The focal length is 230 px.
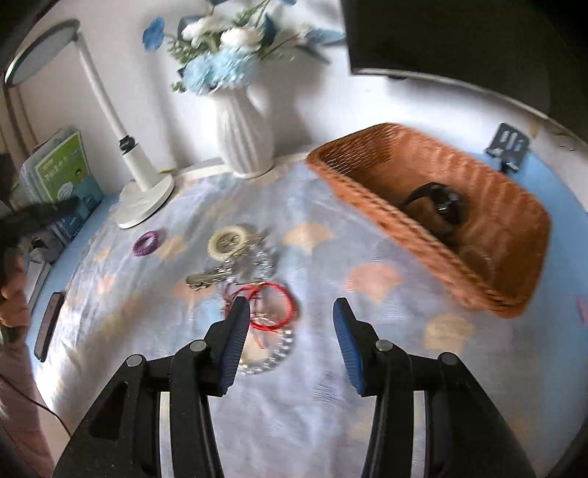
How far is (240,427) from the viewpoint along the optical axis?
5.43 inches

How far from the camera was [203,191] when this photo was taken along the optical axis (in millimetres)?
376

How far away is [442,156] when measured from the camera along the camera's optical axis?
0.256 m

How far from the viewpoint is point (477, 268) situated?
0.569 feet

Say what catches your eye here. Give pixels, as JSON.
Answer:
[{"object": "green box", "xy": [63, 173]}, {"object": "clear beaded bracelet", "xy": [272, 359]}, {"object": "purple coil ring", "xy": [149, 243]}, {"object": "black bracelet", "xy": [439, 204]}, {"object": "phone stand", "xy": [509, 145]}, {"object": "red bangle", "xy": [274, 305]}]

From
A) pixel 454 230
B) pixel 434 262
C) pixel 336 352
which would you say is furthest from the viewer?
pixel 454 230

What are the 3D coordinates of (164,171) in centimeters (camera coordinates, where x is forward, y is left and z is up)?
(46.6, 31.5, 17.6)

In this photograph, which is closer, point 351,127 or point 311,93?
point 311,93

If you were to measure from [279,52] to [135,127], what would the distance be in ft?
1.266

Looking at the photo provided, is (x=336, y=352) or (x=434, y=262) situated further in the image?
(x=336, y=352)

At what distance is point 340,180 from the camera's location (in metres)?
0.225

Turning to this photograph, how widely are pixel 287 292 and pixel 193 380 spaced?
16.6 cm

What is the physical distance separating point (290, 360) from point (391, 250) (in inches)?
5.95

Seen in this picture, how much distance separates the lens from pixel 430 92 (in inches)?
11.36

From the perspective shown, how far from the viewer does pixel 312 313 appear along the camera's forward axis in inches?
7.88

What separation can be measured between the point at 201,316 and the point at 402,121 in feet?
1.482

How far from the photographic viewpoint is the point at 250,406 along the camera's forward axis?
0.150m

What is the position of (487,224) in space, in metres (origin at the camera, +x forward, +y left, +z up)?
(0.211, -0.247, 0.025)
